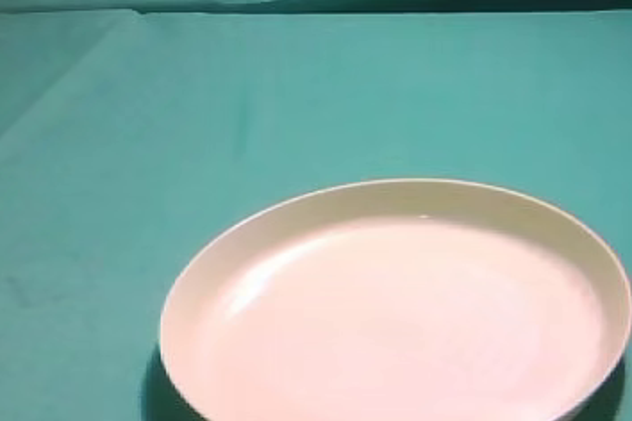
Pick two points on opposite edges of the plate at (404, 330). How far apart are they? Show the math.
True size ≈ 18.0 cm
Edges: (161, 330), (629, 330)
Size in pixels = 629 − 161 = 468 px
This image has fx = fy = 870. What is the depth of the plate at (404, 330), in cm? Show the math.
Depth = focal length × true size / size in pixels = 870 × 18.0 / 468 = 33.5 cm
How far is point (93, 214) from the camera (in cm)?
45.2
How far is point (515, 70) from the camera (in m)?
0.568
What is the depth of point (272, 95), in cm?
55.6
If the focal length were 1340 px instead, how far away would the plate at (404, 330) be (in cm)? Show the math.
Depth = focal length × true size / size in pixels = 1340 × 18.0 / 468 = 51.5 cm
